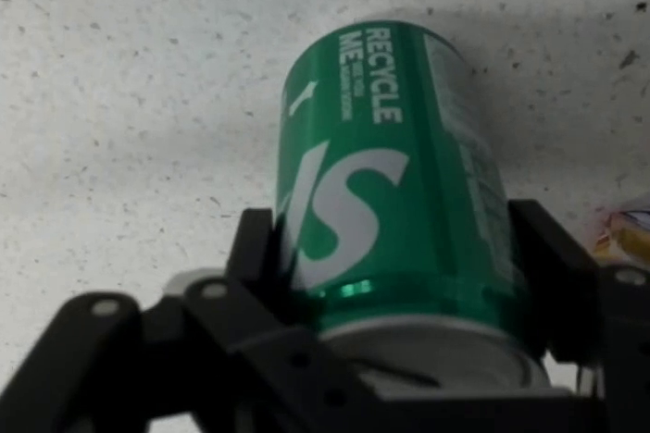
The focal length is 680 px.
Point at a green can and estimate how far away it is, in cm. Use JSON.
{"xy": [394, 251], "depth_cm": 12.9}
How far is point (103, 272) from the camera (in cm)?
29.6
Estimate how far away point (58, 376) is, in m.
0.099
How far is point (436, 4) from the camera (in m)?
0.190
